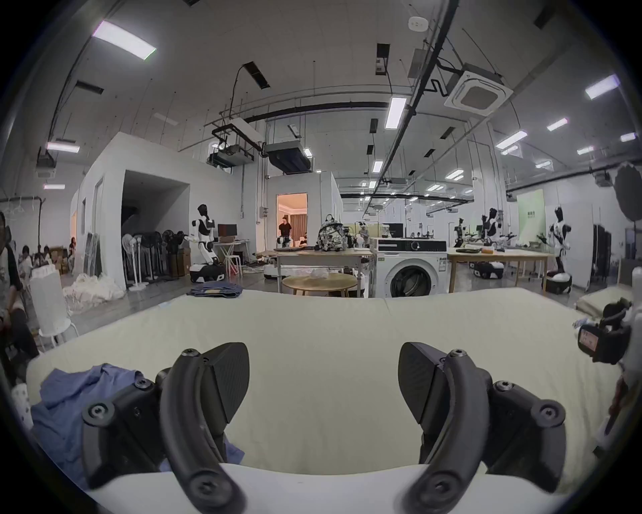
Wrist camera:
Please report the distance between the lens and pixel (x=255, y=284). Depth: 340.5 centimetres.
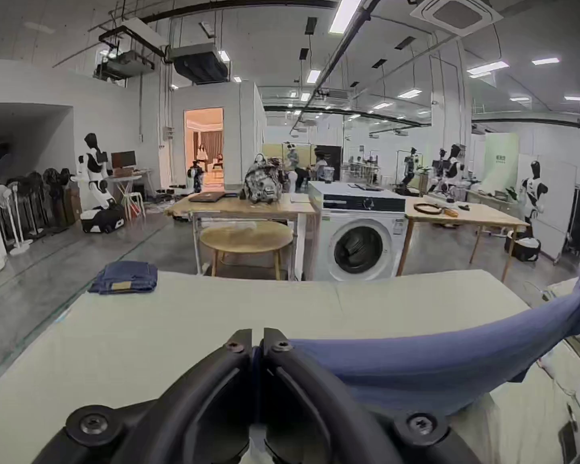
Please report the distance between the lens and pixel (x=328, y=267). Depth: 152.3 centimetres.
